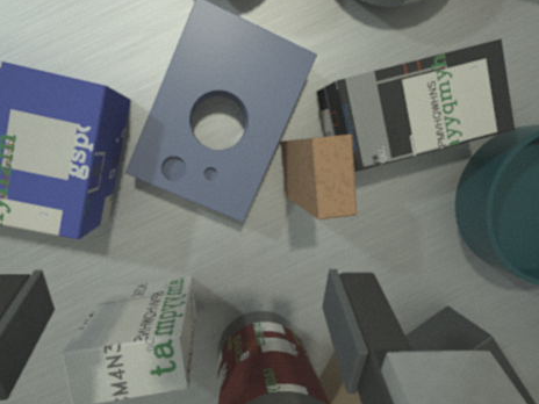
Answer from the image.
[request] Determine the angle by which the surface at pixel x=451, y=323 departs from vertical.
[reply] 0 deg
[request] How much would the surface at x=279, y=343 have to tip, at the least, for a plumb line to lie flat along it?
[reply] 0 deg
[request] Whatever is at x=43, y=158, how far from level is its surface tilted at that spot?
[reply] 0 deg
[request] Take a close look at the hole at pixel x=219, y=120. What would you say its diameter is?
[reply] 3.1 centimeters
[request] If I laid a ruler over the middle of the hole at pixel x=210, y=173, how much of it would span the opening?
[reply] 0.7 centimeters
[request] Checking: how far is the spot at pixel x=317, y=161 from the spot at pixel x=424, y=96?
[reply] 7.8 centimeters
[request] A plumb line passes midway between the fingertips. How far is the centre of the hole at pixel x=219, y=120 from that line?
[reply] 5.2 centimeters
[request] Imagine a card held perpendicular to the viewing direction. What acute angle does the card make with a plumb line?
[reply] 78 deg
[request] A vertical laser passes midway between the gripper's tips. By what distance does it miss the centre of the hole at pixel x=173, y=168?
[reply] 3.0 centimeters
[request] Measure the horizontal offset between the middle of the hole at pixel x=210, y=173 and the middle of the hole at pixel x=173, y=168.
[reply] 1.9 centimeters
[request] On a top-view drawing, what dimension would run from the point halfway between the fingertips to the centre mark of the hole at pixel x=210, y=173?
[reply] 2.5 centimeters
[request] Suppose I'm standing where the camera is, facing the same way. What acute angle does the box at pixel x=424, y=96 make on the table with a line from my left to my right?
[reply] 14 deg
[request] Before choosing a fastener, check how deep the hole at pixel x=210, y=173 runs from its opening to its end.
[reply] 0.4 centimeters
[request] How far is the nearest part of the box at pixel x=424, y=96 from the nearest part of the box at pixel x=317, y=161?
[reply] 1.1 centimeters
